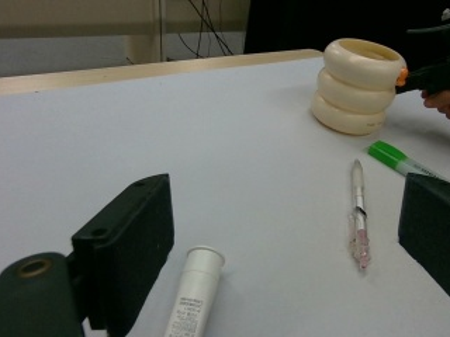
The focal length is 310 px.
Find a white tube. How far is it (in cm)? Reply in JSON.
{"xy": [196, 296], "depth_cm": 17.6}
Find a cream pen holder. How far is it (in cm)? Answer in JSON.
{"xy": [360, 73], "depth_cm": 35.6}
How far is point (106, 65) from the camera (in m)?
2.020
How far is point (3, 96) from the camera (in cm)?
34.1
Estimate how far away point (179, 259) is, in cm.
21.7
